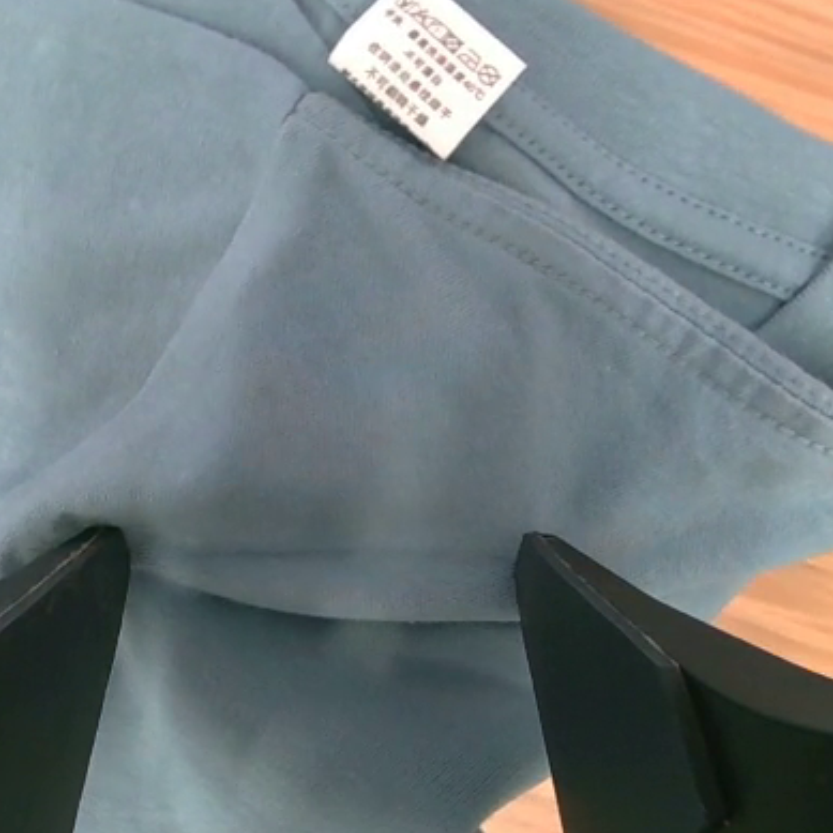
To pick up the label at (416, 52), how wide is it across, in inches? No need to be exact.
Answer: About 1in, judging by the image.
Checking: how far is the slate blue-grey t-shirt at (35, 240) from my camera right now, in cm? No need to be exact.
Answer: That's 14cm.
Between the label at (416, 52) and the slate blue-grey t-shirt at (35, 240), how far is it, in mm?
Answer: I get 72mm.
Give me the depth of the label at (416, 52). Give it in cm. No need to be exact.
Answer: It's about 14cm away.
